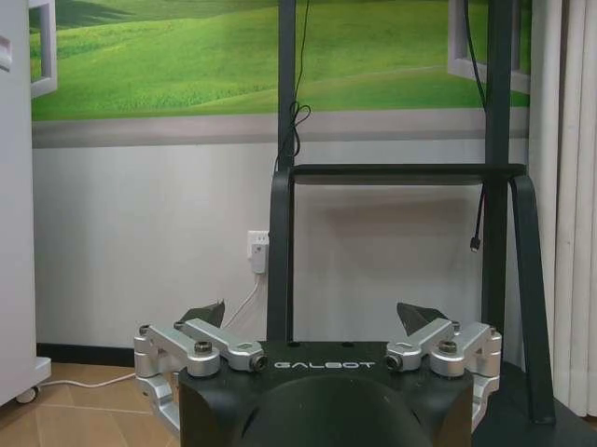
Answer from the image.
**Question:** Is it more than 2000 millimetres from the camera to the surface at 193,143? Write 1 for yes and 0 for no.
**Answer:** 0

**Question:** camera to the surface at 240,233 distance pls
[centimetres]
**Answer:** about 108.8 centimetres

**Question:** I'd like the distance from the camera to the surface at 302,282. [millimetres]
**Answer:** about 1069 millimetres

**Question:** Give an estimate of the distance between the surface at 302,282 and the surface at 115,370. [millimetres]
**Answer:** about 645 millimetres

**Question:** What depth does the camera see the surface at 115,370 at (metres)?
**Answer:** about 1.123 metres

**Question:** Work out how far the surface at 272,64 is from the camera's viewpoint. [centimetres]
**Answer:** about 105.5 centimetres

